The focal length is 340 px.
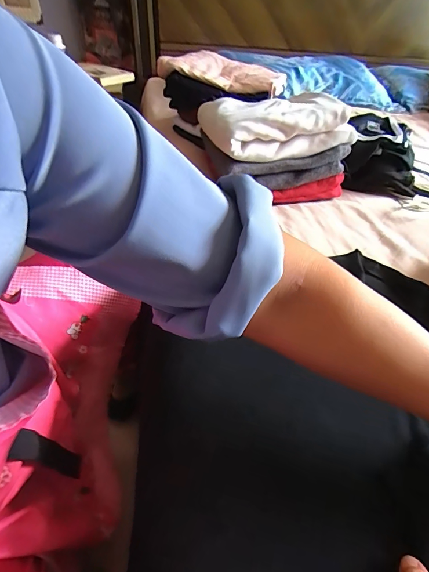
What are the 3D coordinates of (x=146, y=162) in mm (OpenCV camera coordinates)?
(-34, -61, 188)

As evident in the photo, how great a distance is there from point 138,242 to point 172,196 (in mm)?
32

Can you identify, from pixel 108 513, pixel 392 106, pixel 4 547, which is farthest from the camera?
pixel 392 106

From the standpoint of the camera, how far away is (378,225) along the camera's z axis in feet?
2.24

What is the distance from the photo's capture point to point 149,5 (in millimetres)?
1519

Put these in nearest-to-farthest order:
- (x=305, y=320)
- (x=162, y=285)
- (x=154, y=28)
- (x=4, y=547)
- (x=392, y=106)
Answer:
1. (x=162, y=285)
2. (x=305, y=320)
3. (x=4, y=547)
4. (x=392, y=106)
5. (x=154, y=28)

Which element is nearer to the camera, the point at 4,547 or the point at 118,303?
the point at 4,547

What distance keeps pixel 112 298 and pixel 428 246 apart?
1.887ft

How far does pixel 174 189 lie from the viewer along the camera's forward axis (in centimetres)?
19.6

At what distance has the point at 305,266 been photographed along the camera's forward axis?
0.23 m

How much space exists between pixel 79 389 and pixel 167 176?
0.48 m

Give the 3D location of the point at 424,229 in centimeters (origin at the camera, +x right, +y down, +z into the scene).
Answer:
(41.2, -10.2, 66.5)

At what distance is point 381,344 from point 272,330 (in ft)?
0.26

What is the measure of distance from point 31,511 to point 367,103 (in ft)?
5.49

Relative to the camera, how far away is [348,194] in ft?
2.63

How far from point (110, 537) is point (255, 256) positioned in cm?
51.7

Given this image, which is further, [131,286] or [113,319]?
[113,319]

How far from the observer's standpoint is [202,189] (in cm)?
20.9

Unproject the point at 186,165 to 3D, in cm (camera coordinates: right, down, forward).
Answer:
(-1.5, -6.7, 20.9)

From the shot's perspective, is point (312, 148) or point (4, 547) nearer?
point (4, 547)

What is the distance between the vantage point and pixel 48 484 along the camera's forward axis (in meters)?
0.44

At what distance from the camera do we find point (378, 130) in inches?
33.95

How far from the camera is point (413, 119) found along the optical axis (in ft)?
4.43
